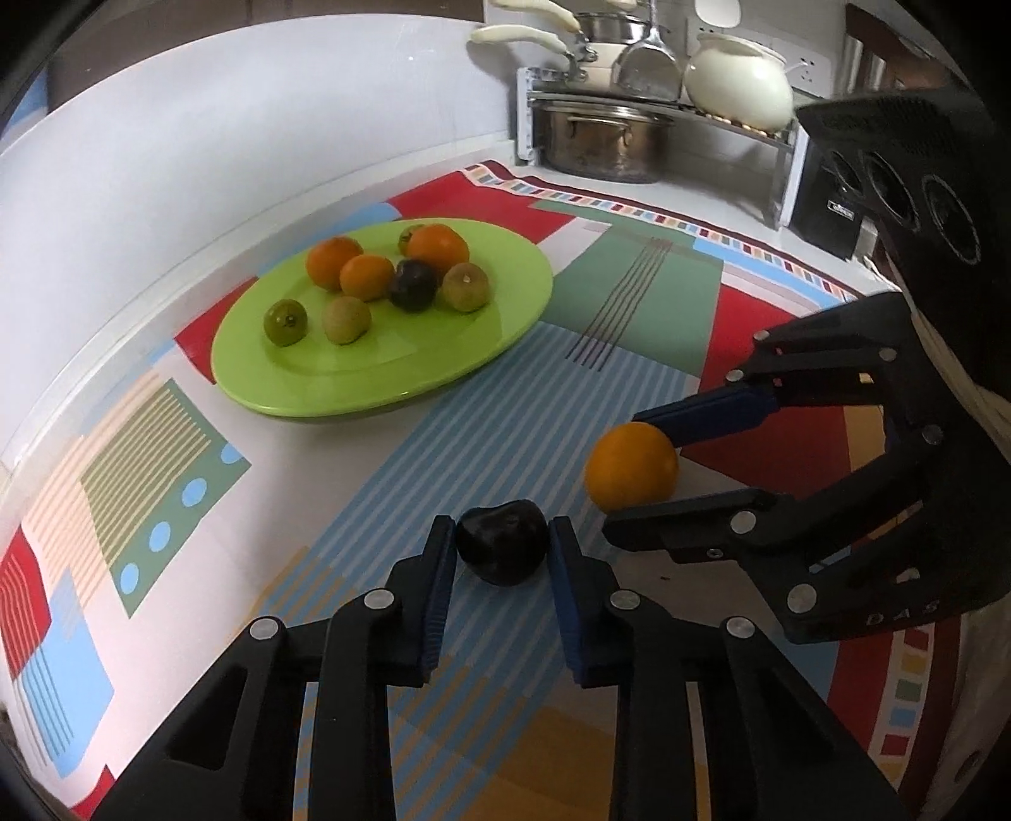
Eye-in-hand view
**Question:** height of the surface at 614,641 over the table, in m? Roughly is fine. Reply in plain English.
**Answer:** Its height is 0.05 m.

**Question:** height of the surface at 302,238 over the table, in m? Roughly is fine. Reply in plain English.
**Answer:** It's 0.02 m up.

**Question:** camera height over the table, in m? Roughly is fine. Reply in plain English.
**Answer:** The camera is at 0.13 m.

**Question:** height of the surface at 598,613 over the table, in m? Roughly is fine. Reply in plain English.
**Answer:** Its height is 0.04 m.

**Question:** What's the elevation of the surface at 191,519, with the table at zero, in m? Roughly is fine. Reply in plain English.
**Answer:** It's 0.00 m up.

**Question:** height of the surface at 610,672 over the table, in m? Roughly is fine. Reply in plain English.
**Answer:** It's 0.05 m up.

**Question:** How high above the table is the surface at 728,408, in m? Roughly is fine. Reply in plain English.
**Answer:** It's 0.04 m up.

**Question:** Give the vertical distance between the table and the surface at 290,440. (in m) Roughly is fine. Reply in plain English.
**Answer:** Its height is 0.00 m.

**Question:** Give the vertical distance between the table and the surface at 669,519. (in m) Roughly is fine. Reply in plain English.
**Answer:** Its height is 0.03 m.

